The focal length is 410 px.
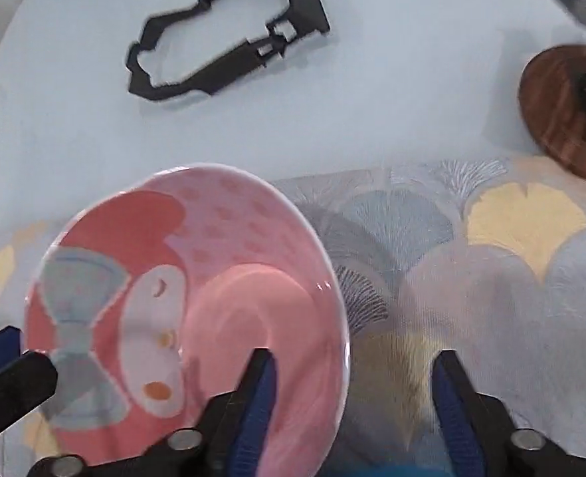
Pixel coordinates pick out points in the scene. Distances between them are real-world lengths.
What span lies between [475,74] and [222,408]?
0.653ft

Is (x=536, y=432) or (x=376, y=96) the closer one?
(x=536, y=432)

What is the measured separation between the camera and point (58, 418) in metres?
0.133

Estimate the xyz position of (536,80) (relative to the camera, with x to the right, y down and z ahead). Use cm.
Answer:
(11.9, -8.2, 16.7)

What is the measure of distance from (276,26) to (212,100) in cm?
6.3

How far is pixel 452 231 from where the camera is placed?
0.161 metres

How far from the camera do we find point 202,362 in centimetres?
18.6

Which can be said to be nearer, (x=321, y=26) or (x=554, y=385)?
(x=554, y=385)

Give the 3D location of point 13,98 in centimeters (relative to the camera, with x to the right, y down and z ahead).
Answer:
(-36.5, -18.1, 41.3)

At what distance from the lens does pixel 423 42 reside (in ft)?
0.683

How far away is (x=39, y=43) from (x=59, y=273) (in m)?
0.474

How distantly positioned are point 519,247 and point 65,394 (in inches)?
7.77

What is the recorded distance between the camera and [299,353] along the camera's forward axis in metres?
0.167

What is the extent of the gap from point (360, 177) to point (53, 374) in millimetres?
156

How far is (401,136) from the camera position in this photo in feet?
0.644

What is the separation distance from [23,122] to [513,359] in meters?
0.489

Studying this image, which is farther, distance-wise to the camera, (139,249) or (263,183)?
(139,249)

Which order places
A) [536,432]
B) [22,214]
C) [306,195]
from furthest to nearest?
[22,214] > [306,195] > [536,432]

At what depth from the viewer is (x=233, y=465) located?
74 mm

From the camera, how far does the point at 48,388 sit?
0.125 metres

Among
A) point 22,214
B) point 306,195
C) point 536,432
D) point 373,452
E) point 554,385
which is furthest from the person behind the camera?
point 22,214

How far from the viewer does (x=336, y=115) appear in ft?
0.703

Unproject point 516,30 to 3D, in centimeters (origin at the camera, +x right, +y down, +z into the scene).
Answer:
(12.5, -12.3, 18.9)
